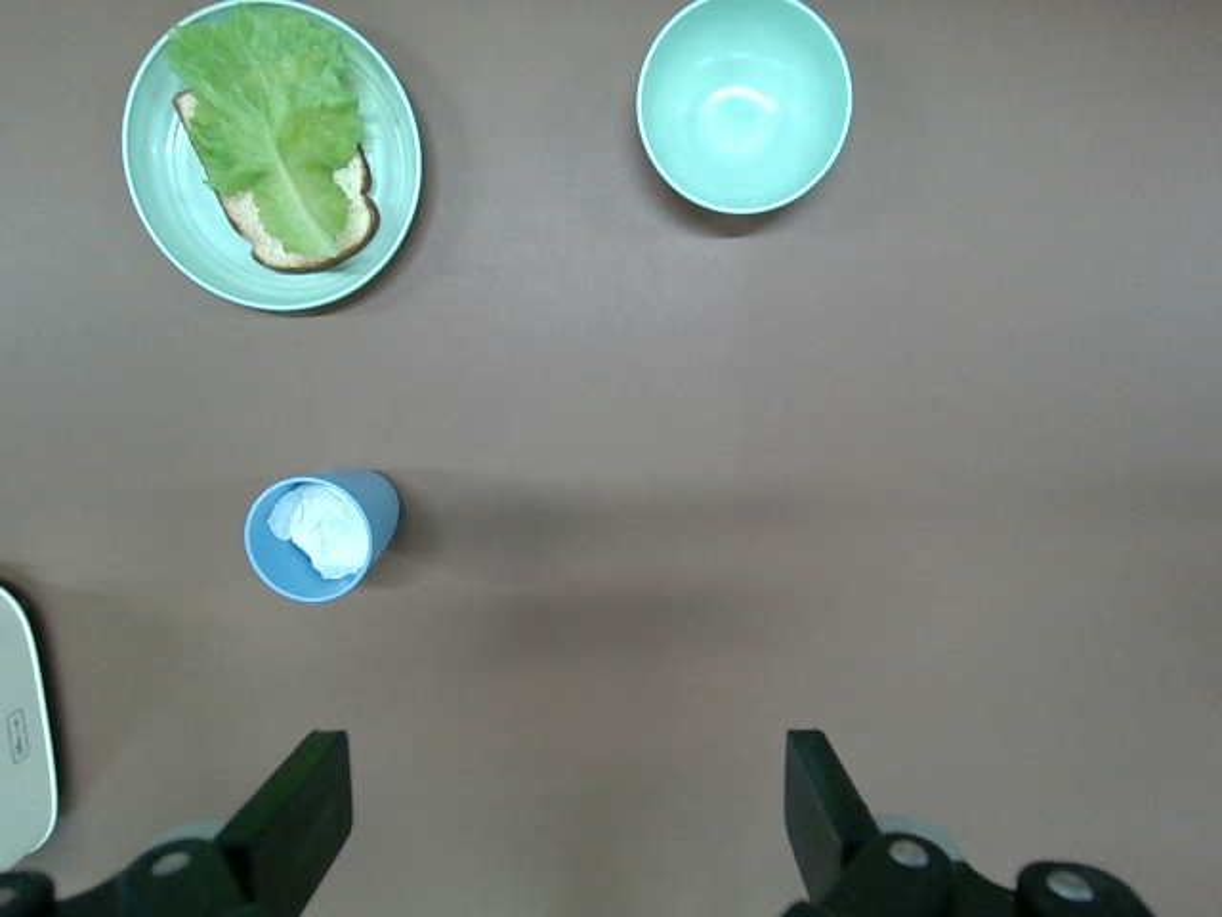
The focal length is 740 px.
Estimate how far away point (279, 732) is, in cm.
58.7
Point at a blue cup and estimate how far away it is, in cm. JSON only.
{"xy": [281, 564], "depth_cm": 48.2}
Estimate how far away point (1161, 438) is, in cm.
55.1
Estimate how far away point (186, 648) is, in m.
0.575
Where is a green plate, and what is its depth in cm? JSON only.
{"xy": [180, 211], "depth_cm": 50.7}
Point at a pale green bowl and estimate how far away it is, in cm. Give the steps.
Pixel: (745, 90)
Opposite edges: (636, 106), (850, 106)
Size in pixels = 850 - 636 = 214 px
Real size ≈ 13.5 cm
Depth = focal length · real size / size in pixels = 740 · 13.5 / 214 = 46.7 cm
